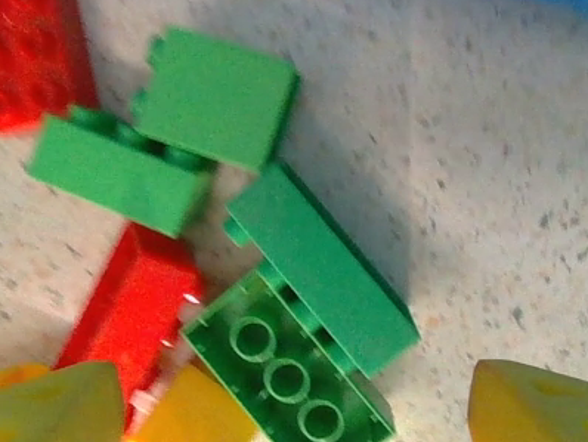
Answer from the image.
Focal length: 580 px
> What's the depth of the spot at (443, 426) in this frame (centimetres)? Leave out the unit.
19.7
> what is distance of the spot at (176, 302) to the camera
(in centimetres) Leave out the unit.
16.8
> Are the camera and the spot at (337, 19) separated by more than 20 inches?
No.
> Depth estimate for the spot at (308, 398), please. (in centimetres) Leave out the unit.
17.9
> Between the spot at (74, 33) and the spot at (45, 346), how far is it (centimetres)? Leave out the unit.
10.9
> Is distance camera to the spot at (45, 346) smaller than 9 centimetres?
No.
